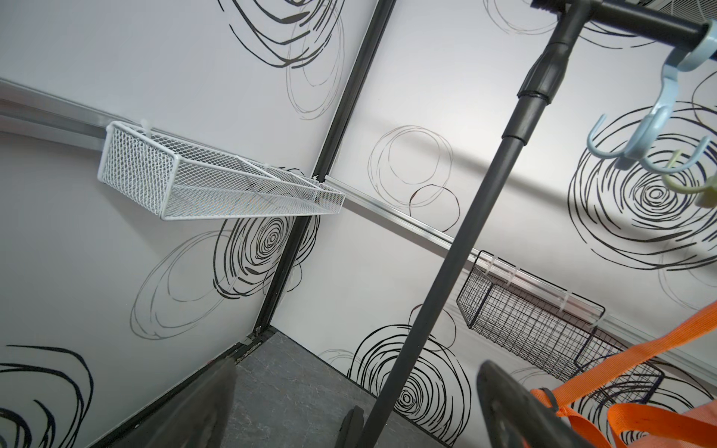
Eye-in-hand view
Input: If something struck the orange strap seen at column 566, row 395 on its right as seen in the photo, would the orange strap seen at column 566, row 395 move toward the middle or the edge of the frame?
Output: the middle
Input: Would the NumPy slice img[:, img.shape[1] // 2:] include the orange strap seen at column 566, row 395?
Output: yes
